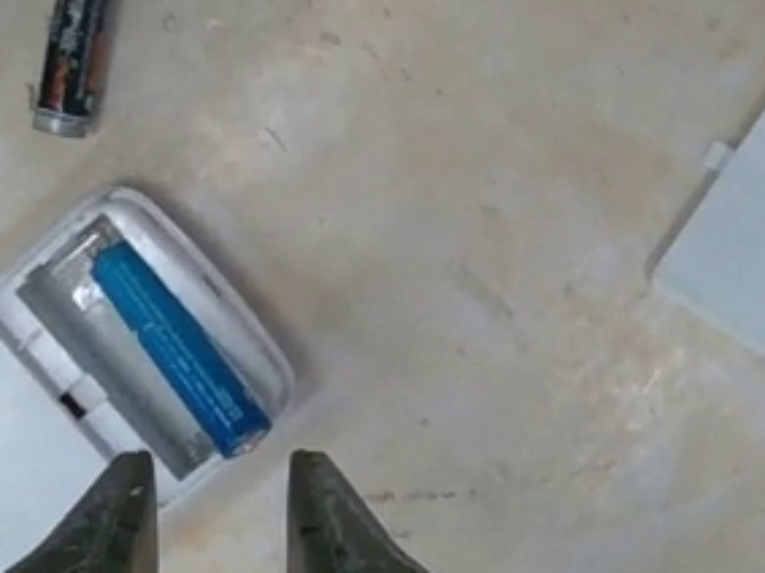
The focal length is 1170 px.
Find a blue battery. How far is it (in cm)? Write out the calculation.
Pixel: (155, 314)
Opposite edges: (106, 249), (251, 445)
Size in pixels = √((251 − 106)² + (445 − 249)²) = 244 px
True size ≈ 4.2 cm
Distance = focal length × true size / size in pixels = 1170 × 4.2 / 244 = 20.1 cm
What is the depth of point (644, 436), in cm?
21.1
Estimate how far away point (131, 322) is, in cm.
20.5
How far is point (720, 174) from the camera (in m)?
0.197
